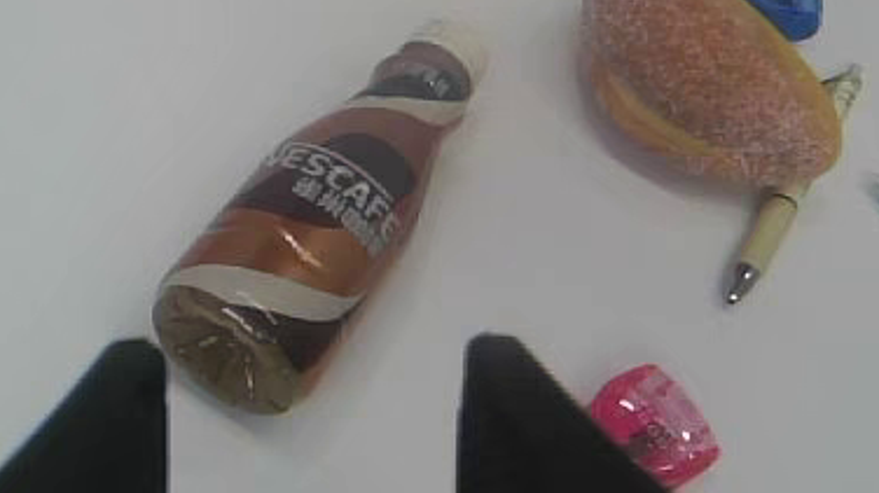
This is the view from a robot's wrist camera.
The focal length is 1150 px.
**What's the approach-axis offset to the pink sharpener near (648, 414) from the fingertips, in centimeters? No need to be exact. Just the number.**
21

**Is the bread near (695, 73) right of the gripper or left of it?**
right

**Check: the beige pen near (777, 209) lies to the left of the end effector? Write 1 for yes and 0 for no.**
0

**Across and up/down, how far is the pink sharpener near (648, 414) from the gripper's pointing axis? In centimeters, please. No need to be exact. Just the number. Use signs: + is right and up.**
+11, -15

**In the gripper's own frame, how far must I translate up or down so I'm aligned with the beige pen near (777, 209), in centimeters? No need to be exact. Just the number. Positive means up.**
-12

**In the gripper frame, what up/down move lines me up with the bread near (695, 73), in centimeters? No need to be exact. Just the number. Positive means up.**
-6

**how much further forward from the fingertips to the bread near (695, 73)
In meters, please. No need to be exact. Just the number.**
0.30

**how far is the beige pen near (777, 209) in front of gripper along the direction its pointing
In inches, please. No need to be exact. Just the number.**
12

